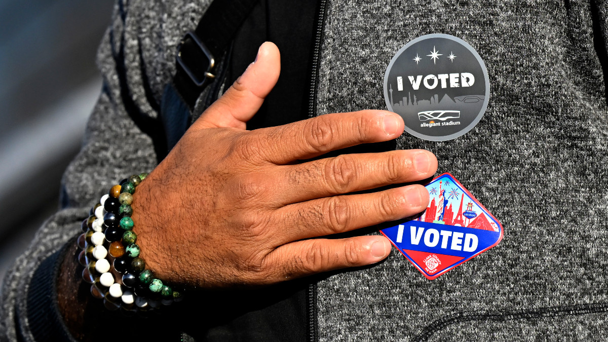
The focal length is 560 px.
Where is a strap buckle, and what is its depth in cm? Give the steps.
Pixel: (195, 60)
Opposite edges: (185, 34), (206, 84)
Apparent size = sqrt((206 - 185)^2 + (84 - 34)^2) = 54 px
True size: about 3.5 cm
Distance from the camera = focal length * true size / apparent size = 560 * 3.5 / 54 = 36.3 cm
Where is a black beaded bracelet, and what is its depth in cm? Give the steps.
Pixel: (119, 251)
Opposite edges: (104, 195), (134, 308)
Apparent size = sqrt((134 - 104)^2 + (308 - 195)^2) = 117 px
True size: about 6.9 cm
Distance from the camera = focal length * true size / apparent size = 560 * 6.9 / 117 = 33.0 cm
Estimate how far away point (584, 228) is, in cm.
27.4
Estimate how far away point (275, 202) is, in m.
0.286
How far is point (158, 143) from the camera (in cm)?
46.6
